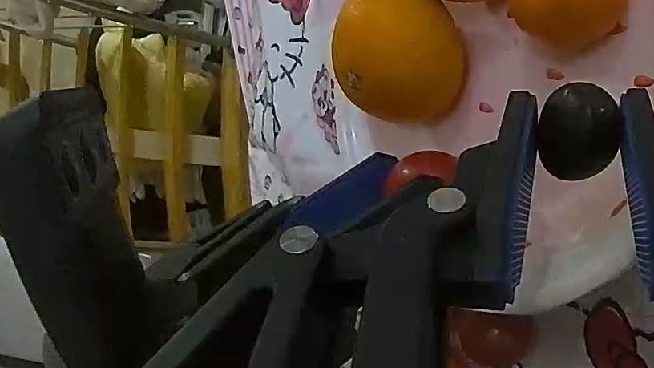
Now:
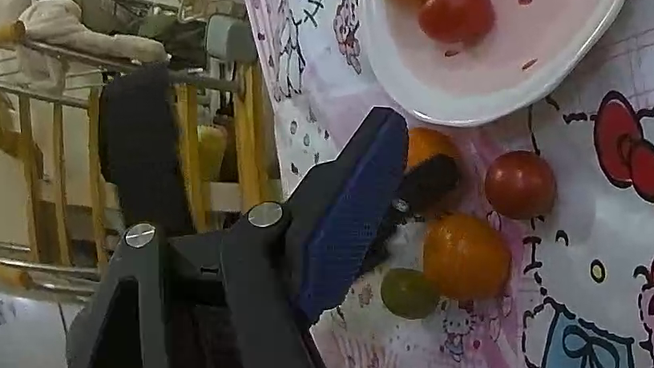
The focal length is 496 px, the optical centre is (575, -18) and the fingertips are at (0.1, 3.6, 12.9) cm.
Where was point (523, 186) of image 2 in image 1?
[498, 340]
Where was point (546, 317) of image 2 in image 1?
out of view
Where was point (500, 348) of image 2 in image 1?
out of view
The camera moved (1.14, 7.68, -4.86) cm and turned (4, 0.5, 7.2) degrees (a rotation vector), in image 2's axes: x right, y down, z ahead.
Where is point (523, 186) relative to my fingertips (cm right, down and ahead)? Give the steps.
In image 1: (498, 340)
Lens distortion: too large to triangulate
Depth ≈ 19.2 cm
Right of the camera ≈ -2.2 cm
Down from the camera ≈ 8.4 cm
Offset = (right, down, depth) - fingertips = (-2.2, 8.4, 19.2) - (0.1, 3.6, 12.9) = (-2.3, 4.8, 6.3) cm
Is that point where the fingertips would close? no
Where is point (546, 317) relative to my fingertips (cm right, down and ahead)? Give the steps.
In image 1: out of view, so can't triangulate
Depth ≈ 17.5 cm
Right of the camera ≈ -1.2 cm
Down from the camera ≈ 14.2 cm
Offset = (right, down, depth) - fingertips = (-1.2, 14.2, 17.5) - (0.1, 3.6, 12.9) = (-1.3, 10.6, 4.6) cm
Is that point where the fingertips would close? no
